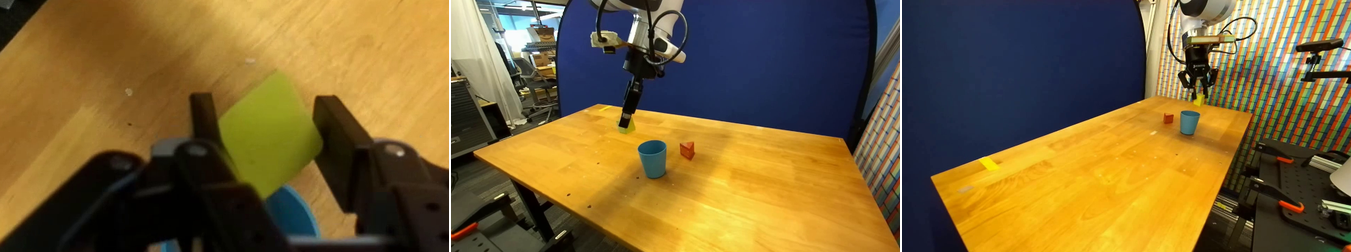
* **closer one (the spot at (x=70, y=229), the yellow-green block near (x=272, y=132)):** spot at (x=70, y=229)
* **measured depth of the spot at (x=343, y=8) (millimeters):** 327
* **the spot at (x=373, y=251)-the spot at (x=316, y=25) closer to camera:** spot at (x=373, y=251)
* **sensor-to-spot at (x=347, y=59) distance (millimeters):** 326
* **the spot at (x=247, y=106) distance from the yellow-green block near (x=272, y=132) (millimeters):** 12
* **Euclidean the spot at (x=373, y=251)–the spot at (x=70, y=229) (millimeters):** 58
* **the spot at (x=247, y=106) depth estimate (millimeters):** 170
